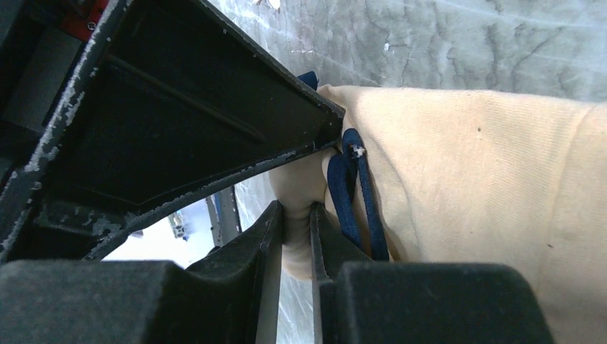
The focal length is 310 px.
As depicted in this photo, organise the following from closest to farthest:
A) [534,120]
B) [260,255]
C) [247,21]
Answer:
[534,120], [260,255], [247,21]

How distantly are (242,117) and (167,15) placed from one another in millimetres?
33

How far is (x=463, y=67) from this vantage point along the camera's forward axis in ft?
0.27

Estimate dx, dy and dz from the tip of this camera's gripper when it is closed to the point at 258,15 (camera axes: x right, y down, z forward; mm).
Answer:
(-23, -107, 28)

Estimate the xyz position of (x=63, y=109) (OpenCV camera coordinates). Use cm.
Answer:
(-5.5, -1.4, 6.9)

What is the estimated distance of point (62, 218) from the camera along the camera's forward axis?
0.08m

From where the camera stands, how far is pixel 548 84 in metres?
0.07

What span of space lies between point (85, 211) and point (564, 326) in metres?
0.12

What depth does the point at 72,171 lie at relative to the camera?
0.08 metres

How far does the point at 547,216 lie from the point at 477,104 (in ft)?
0.09

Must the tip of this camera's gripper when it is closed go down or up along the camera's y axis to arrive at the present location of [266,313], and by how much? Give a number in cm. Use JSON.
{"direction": "down", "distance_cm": 1.9}

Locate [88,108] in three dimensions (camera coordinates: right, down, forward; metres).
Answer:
(-0.052, -0.015, 0.073)

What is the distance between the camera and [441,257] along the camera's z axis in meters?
0.09

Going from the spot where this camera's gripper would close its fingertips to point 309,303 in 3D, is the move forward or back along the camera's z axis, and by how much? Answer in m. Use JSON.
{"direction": "forward", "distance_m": 0.055}

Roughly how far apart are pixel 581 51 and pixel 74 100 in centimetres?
10.8

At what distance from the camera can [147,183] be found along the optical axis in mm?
87

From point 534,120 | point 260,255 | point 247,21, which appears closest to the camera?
point 534,120

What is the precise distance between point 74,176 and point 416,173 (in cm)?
8.8

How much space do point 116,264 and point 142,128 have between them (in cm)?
5.8

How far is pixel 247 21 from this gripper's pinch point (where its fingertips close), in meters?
0.12

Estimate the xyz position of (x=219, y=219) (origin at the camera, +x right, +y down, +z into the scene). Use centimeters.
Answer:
(-10.6, 5.8, 36.7)

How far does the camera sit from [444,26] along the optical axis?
0.275 feet

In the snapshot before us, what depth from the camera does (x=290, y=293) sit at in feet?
0.76

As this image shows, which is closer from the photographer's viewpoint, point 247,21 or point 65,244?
point 65,244

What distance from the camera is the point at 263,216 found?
0.406ft

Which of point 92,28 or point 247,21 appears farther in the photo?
point 247,21
